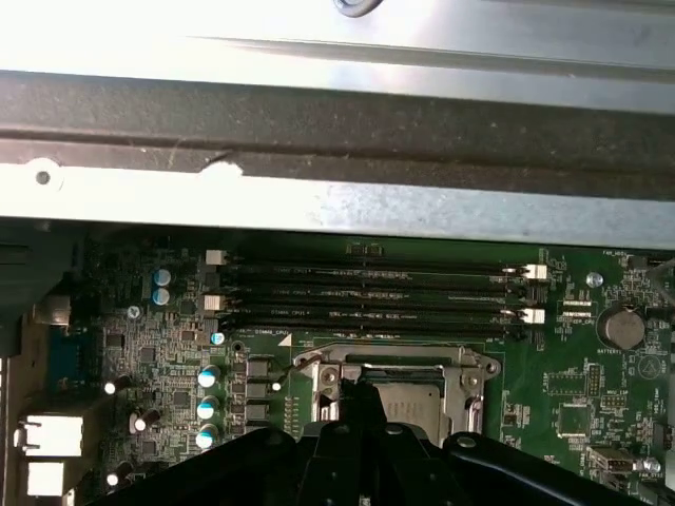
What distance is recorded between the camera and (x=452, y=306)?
208 millimetres

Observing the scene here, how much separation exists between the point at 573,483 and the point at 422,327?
11.7cm

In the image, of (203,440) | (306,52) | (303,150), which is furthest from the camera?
(306,52)

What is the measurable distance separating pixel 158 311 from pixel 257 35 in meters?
0.157

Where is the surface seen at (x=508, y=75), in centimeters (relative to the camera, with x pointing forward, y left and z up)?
(23.4, -9.8, 10.5)

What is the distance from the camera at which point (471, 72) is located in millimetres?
233

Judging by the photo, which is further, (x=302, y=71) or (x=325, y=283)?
(x=302, y=71)

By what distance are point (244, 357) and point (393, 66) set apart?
0.578ft

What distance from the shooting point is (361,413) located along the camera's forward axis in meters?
0.129

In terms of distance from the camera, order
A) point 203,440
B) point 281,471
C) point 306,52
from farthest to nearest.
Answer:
point 306,52, point 203,440, point 281,471

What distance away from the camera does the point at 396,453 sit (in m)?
0.102

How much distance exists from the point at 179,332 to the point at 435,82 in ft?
0.626

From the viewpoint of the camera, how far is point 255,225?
0.056 metres

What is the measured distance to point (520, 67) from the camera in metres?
0.234

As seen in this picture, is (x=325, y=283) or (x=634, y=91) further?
(x=634, y=91)

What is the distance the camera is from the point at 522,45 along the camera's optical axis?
234 mm

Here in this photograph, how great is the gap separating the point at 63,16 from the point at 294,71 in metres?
0.127

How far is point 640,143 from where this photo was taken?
0.057m

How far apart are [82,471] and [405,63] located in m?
0.261

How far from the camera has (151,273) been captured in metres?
0.203

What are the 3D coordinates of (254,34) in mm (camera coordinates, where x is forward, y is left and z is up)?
(228, 44, 124)

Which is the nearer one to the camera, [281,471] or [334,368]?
[281,471]

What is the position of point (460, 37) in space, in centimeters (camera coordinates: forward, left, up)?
(23.3, -7.0, 12.6)
